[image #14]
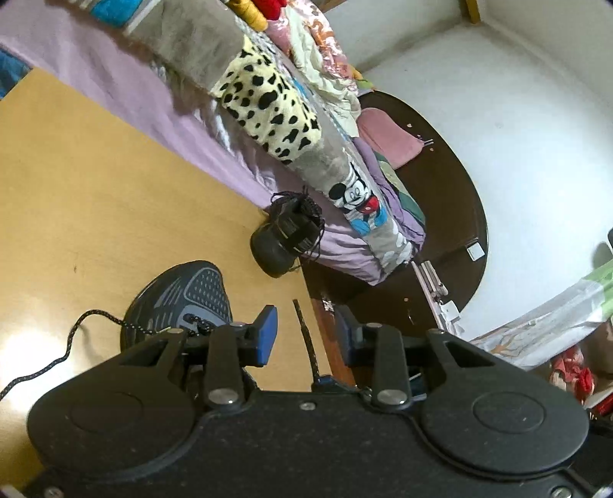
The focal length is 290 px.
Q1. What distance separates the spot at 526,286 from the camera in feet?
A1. Approximately 4.1 feet.

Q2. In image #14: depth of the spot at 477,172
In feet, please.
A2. Approximately 5.1 feet.

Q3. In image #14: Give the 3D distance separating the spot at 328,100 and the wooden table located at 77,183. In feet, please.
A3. Approximately 4.7 feet.

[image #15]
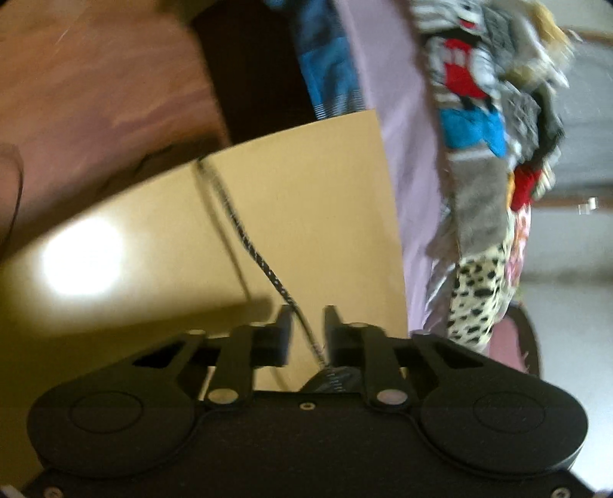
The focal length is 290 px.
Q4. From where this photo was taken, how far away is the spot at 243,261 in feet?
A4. Approximately 0.5 feet.

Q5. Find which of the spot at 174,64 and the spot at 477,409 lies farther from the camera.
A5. The spot at 174,64.

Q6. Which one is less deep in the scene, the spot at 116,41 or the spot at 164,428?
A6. The spot at 164,428.

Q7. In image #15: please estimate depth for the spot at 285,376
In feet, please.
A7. Approximately 0.7 feet.

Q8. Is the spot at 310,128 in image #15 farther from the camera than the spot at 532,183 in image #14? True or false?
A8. False.

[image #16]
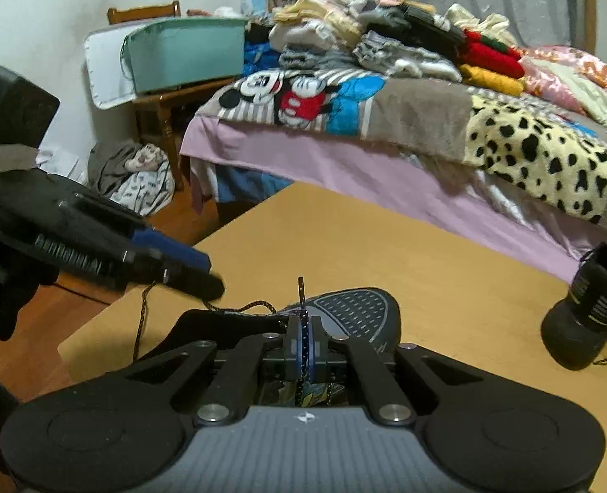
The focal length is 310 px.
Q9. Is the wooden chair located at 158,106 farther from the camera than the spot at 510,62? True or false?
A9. True.

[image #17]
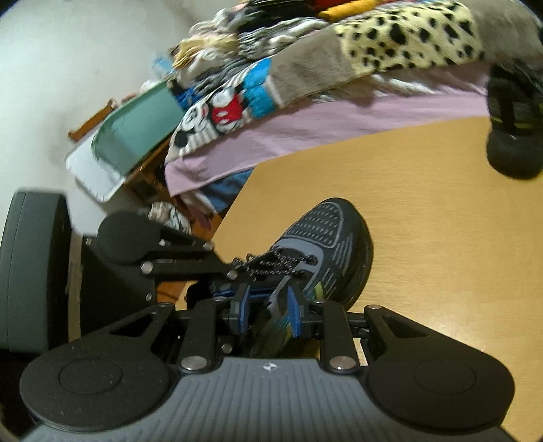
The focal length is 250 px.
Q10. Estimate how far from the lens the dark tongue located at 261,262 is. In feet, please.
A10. Approximately 0.8 feet.

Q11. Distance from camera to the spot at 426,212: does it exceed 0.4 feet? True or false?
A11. True.

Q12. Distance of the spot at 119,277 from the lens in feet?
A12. Approximately 0.5 feet.

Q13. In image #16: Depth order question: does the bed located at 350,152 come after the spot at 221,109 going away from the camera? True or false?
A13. False.

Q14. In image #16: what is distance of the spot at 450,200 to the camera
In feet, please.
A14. Approximately 1.6 feet.

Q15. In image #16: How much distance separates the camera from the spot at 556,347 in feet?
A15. Approximately 0.8 feet.

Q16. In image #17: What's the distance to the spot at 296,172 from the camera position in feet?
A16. Approximately 1.5 feet.

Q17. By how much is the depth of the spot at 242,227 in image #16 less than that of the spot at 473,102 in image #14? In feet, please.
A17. 4.0 feet.

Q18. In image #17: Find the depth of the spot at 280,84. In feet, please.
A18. Approximately 1.6 feet.

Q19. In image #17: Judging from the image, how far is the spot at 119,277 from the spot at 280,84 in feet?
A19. Approximately 1.7 feet.

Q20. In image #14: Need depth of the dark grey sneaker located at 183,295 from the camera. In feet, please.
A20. Approximately 0.8 feet.

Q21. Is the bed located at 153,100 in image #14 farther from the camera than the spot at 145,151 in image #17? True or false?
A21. False.

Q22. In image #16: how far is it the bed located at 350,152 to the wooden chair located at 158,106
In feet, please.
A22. Approximately 2.9 feet.

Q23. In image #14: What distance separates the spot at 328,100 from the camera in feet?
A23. Approximately 4.6 feet.

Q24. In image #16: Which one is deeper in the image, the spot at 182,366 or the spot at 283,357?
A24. The spot at 283,357.

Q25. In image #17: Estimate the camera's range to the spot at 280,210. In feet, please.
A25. Approximately 1.4 feet.

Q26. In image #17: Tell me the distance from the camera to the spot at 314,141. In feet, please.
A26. Approximately 1.8 feet.

